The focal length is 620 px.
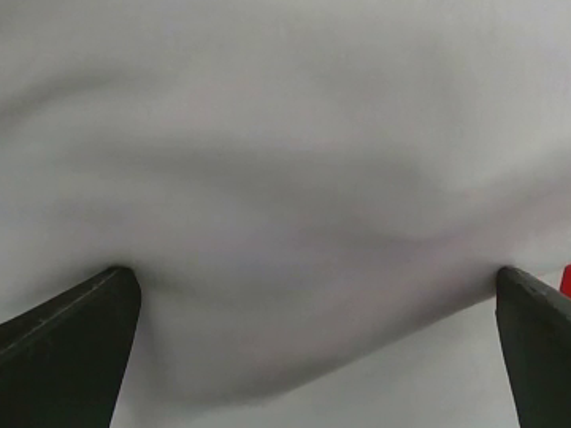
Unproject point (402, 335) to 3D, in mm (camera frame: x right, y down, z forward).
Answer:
(32, 33, 169)

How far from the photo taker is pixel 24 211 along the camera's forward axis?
5.87 inches

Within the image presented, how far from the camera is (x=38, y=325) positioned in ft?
0.360

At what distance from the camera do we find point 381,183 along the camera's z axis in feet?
0.500

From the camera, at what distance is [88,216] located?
151 millimetres

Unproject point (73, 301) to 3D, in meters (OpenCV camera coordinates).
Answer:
(-0.040, 0.017, 0.123)

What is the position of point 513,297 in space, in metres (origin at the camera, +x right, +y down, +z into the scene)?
(0.049, 0.018, 0.130)

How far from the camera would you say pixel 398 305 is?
166mm

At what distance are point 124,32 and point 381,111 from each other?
0.062 meters

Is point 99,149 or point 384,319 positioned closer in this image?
point 99,149

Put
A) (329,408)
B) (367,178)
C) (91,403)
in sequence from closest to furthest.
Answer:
(91,403) < (367,178) < (329,408)

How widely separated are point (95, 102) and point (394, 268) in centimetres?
8.3

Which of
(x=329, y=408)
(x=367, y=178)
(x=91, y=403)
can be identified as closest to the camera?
(x=91, y=403)

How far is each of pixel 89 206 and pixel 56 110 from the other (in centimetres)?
2.3

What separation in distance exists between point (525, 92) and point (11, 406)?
5.11 inches

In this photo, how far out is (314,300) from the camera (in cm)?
16.3

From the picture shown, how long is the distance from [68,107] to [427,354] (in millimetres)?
112

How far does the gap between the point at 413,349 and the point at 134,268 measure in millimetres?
78

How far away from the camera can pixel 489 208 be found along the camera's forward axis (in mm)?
159

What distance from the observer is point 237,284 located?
15.9 centimetres

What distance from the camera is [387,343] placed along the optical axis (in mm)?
170

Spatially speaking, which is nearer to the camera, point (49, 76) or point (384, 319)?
point (49, 76)

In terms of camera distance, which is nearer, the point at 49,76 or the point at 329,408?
the point at 49,76
